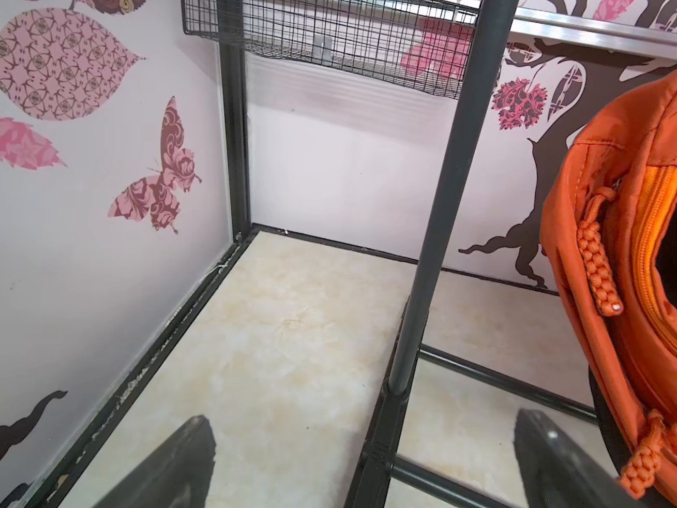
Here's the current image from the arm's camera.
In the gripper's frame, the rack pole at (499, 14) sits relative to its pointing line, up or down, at 108 mm up.
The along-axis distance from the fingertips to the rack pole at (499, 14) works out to 187 mm.
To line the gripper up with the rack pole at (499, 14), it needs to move 86 mm right.
